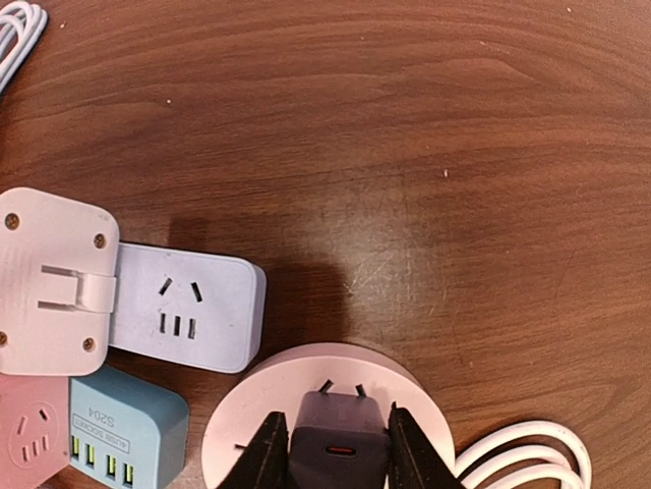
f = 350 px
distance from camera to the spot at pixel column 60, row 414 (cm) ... 10
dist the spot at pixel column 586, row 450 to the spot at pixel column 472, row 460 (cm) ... 8
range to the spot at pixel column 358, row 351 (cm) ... 13
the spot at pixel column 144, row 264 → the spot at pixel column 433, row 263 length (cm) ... 12
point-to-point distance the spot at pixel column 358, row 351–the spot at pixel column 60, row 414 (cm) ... 13
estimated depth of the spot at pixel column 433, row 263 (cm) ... 15
